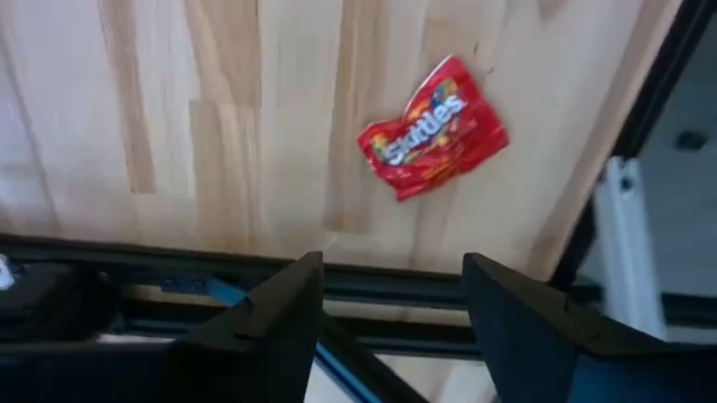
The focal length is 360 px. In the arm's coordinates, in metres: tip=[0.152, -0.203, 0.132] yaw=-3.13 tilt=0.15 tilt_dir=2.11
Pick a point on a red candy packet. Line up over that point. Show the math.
Red candy packet: pixel (427, 146)
Spot straight below the gripper: (363, 141)
Offset right in the image ≈ 0.039 m
Offset up in the image ≈ -0.003 m
Image right, in the arm's axes = (cos(yaw), sin(yaw)) = (cos(-3.13), sin(-3.13)) = (-1.000, -0.012)
Image up, in the arm's axes = (-sin(yaw), cos(yaw)) = (0.012, -1.000)
Move = offset right × image right + offset up × image up = 0.039 × (-1.000, -0.012) + (-0.003) × (0.012, -1.000) = (-0.039, 0.003) m
Target = tip + move = (0.152, -0.203) + (-0.039, 0.003) = (0.113, -0.200) m
Distance to move = √((-0.039)² + 0.003²) = 0.039 m
Already lined up (within 0.02 m)? 0.039 ≥ 0.02, so no
